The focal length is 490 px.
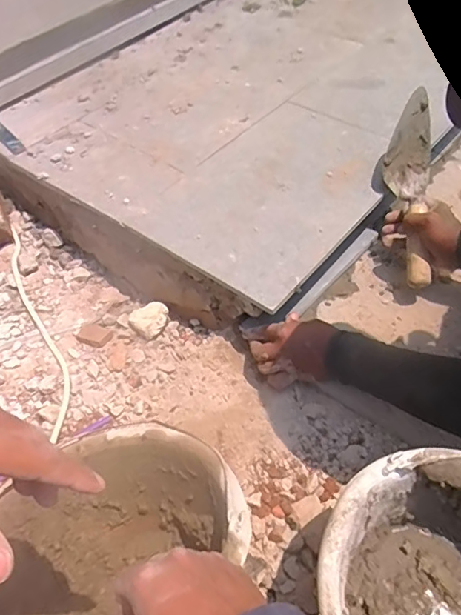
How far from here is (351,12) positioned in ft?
4.12

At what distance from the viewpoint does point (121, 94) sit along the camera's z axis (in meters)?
1.06

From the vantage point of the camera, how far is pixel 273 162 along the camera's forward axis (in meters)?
0.89

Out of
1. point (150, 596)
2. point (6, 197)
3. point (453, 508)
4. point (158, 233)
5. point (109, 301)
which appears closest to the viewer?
point (150, 596)

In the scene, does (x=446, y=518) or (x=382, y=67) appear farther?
(x=382, y=67)

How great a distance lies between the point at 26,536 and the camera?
503mm

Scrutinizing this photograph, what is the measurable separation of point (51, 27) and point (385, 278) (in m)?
0.90

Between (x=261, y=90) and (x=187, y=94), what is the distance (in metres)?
0.16

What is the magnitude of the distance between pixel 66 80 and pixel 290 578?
1062mm

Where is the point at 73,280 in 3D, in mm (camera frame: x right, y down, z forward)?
(-300, -52, 940)

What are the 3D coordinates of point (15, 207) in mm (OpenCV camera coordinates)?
(-448, -210, 1030)

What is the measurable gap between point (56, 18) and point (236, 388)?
0.92 meters

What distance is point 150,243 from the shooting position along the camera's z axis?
0.78 m

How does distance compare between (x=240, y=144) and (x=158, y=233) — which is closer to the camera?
(x=158, y=233)

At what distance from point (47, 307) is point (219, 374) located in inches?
14.61

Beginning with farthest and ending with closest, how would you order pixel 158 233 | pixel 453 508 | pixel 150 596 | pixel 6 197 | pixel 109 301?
pixel 6 197, pixel 109 301, pixel 158 233, pixel 453 508, pixel 150 596

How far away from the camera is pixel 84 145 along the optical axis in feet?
3.12

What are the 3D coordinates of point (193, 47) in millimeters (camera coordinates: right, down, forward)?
(-88, -623, 1180)

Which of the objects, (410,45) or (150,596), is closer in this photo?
(150,596)

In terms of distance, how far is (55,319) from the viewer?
0.88 m

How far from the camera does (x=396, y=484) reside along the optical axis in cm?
47.8

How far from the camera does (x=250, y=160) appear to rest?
2.921 ft

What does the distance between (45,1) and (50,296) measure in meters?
0.73
